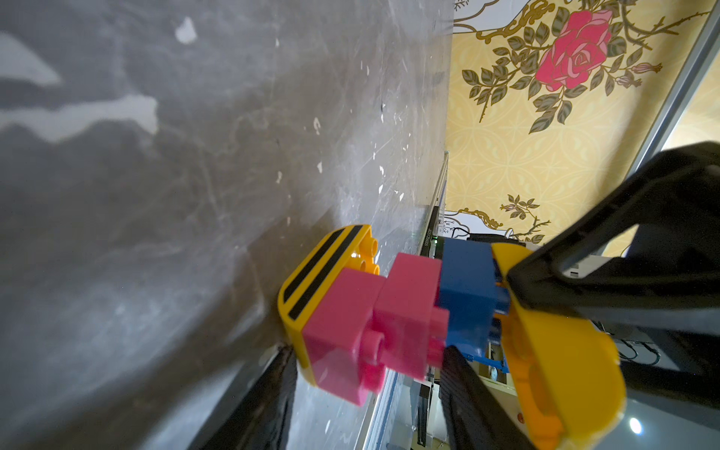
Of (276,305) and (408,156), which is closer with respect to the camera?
(276,305)

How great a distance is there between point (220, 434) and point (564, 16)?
27.53 inches

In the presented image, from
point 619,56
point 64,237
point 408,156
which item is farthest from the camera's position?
point 619,56

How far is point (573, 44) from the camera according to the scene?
1.575 feet

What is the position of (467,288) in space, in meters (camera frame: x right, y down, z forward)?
(0.038, 0.024, 0.091)

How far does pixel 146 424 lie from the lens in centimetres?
5.9

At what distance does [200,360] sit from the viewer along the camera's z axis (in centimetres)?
7.0

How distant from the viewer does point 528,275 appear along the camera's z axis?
9.6cm

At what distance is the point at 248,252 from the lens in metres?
0.081

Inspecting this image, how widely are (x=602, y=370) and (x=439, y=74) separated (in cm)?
41.0

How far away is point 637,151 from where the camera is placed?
54.0 cm

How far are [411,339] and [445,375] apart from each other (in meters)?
0.014

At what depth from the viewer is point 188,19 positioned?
57mm

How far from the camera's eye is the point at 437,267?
99 mm

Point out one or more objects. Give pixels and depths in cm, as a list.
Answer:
- pink brick [339, 331]: 8.0 cm
- blue brick [465, 287]: 9.1 cm
- black-striped yellow brick [311, 281]: 9.7 cm

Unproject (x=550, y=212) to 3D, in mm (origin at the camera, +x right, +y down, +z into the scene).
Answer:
(503, -14, 670)

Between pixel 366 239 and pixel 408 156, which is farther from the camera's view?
pixel 408 156
